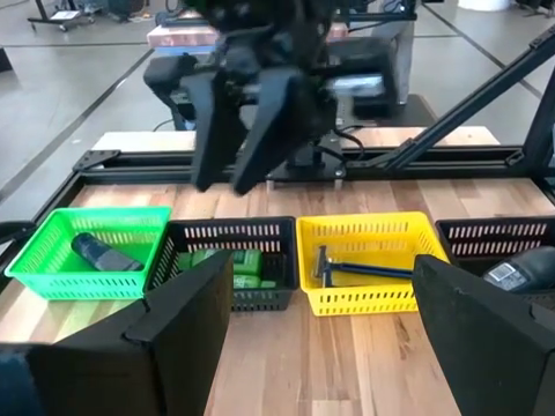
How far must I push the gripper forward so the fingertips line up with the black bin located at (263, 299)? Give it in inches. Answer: 9.4 inches
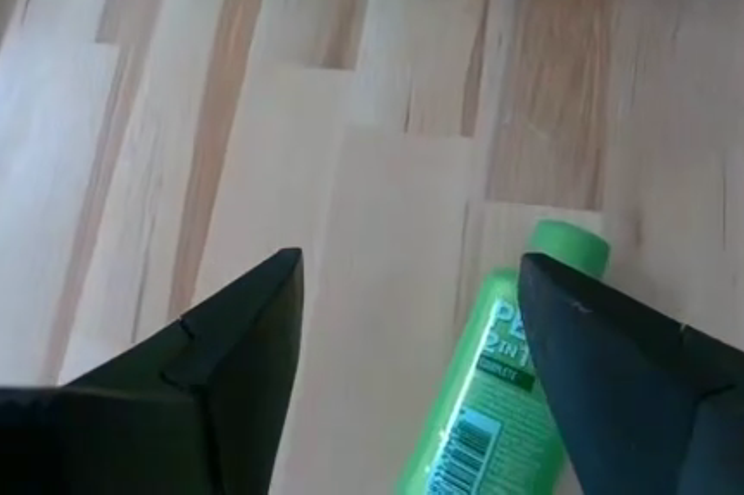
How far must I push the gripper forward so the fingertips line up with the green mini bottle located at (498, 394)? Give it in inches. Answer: 0.9 inches
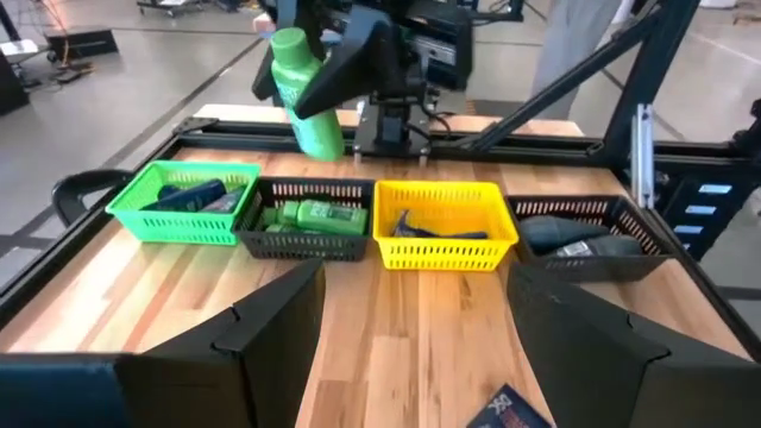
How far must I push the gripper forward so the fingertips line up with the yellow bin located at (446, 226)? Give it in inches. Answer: 14.9 inches
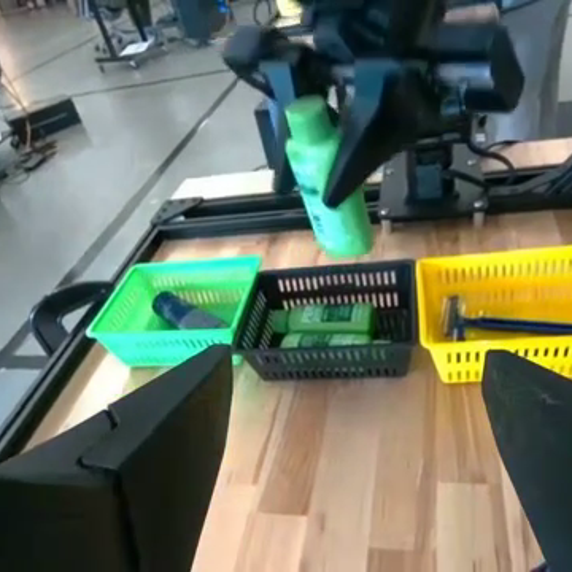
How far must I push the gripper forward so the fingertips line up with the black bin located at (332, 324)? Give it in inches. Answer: 13.2 inches
